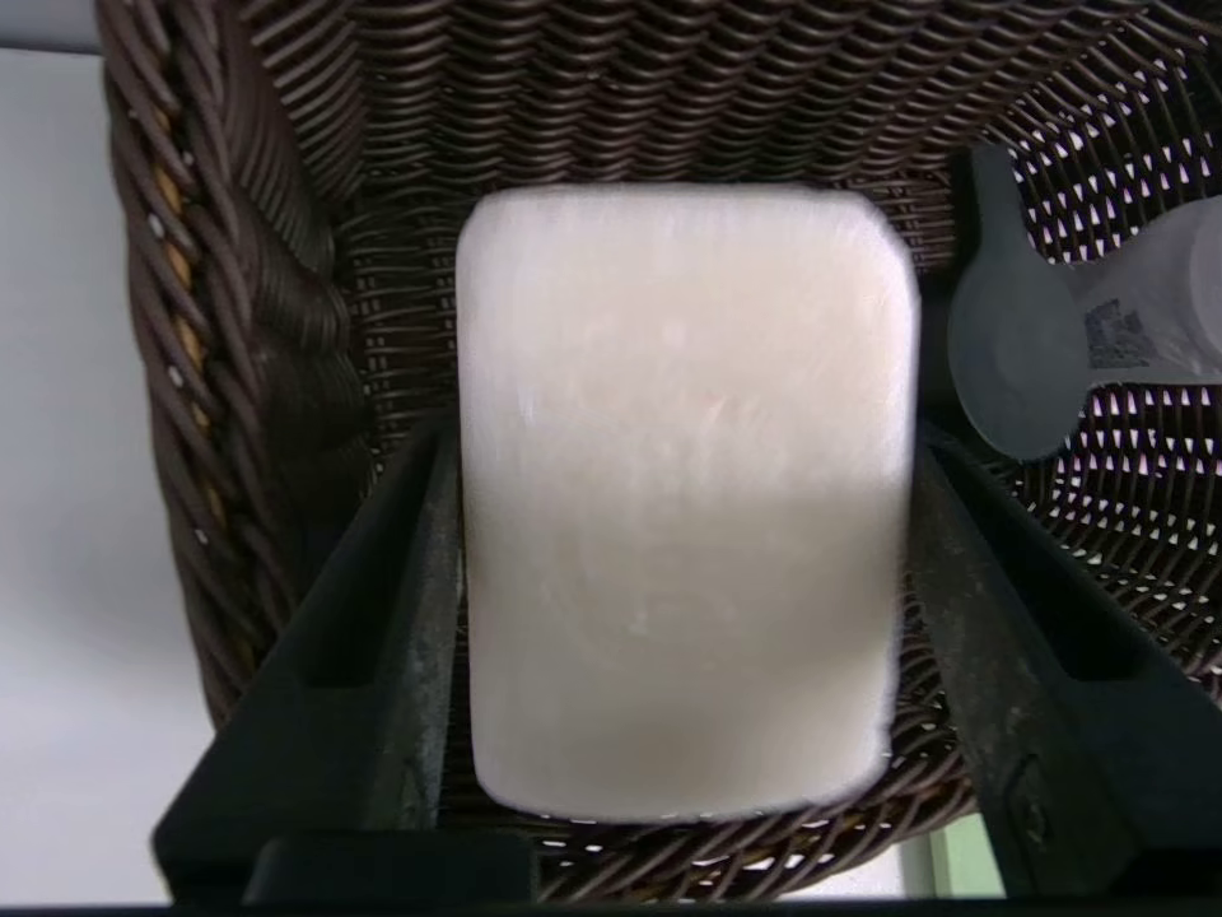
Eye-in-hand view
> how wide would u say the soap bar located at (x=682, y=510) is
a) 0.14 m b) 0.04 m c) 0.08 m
c
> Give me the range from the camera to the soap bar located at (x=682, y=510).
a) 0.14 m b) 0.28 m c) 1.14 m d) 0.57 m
a
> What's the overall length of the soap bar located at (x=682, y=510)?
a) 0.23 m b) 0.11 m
b
